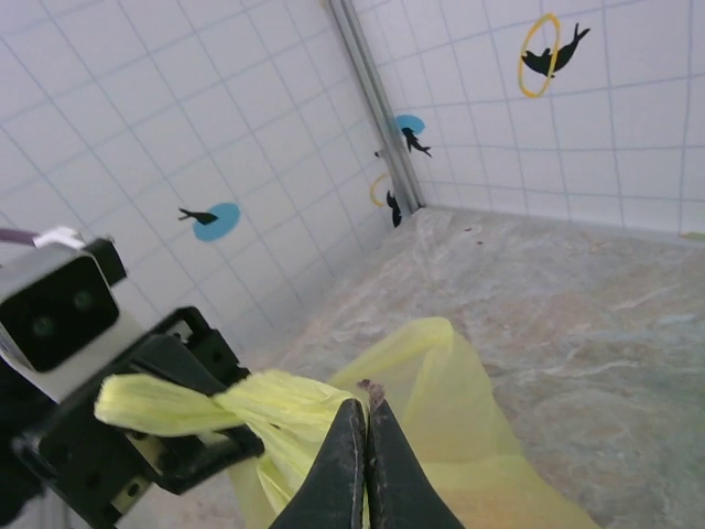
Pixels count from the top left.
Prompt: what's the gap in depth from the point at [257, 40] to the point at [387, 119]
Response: 5.9 inches

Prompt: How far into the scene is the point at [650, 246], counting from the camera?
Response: 21.3 inches

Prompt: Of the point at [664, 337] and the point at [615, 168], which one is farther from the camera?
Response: the point at [615, 168]

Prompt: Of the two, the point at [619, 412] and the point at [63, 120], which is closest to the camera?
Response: the point at [619, 412]

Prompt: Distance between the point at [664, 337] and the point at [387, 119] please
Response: 23.4 inches

